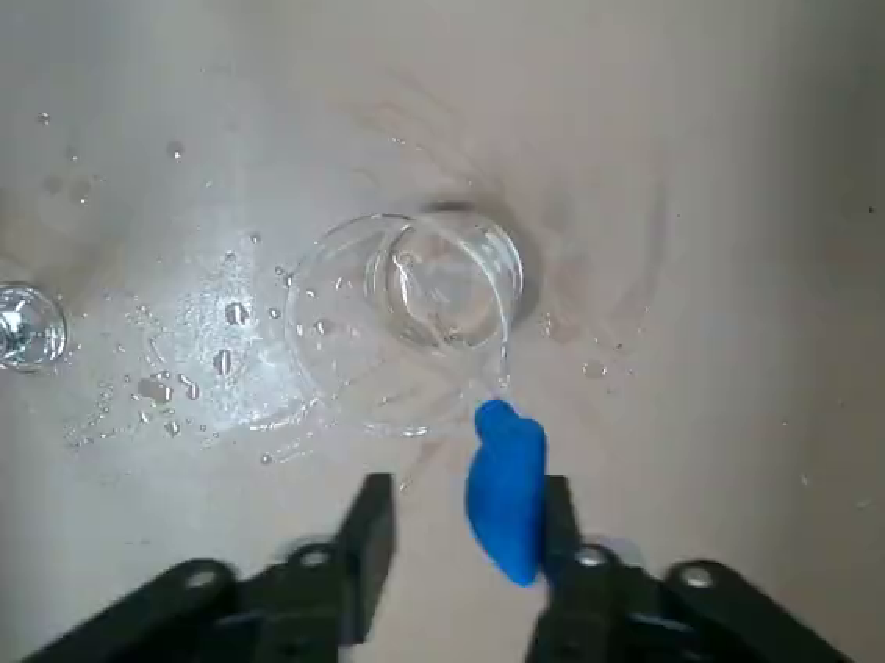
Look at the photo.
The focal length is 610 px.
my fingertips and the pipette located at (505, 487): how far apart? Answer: About 0.023 metres
